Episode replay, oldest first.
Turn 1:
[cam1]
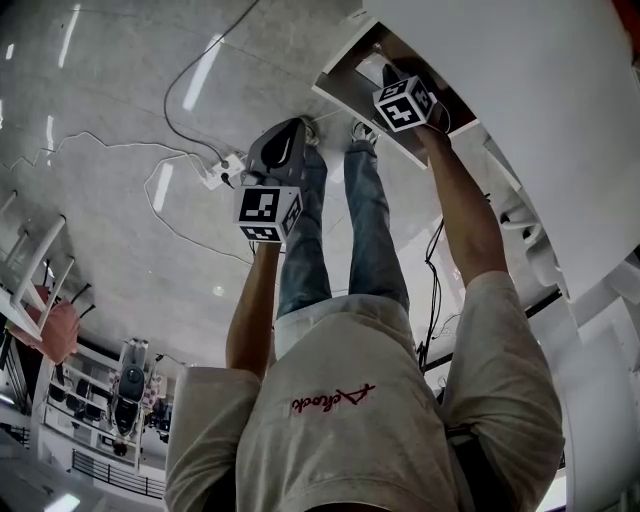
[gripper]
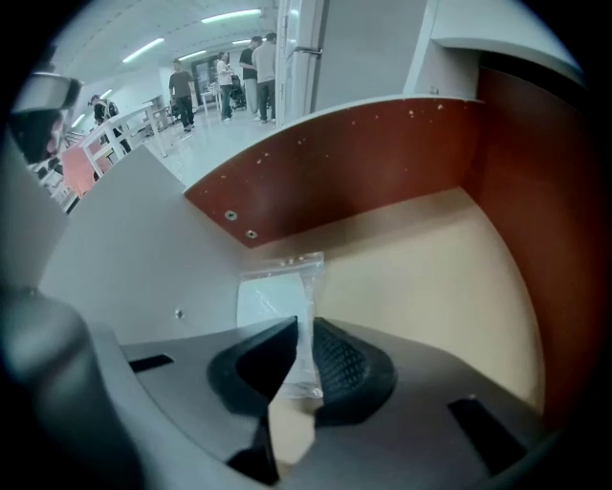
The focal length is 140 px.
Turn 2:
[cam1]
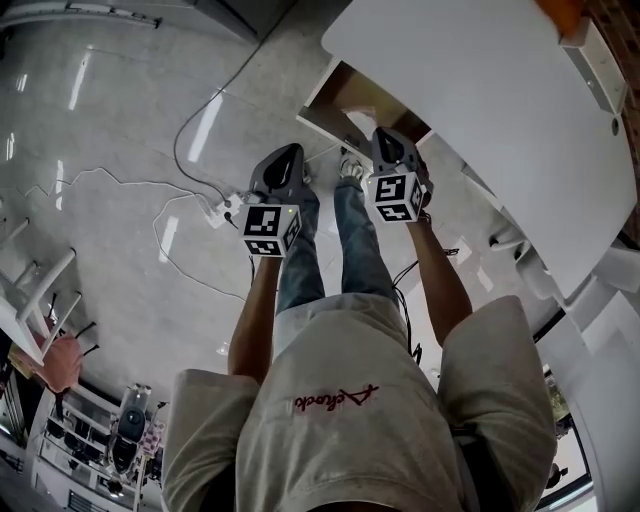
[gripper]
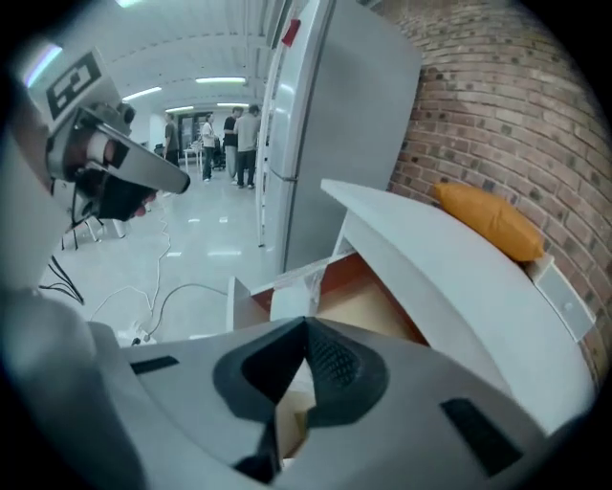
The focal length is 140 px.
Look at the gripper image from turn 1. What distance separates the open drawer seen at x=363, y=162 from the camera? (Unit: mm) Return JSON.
{"estimate_mm": 97}

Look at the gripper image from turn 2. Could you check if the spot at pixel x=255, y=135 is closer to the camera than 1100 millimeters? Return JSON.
{"estimate": false}

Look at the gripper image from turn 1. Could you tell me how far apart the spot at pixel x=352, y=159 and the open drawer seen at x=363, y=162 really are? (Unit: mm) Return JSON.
{"estimate_mm": 10}

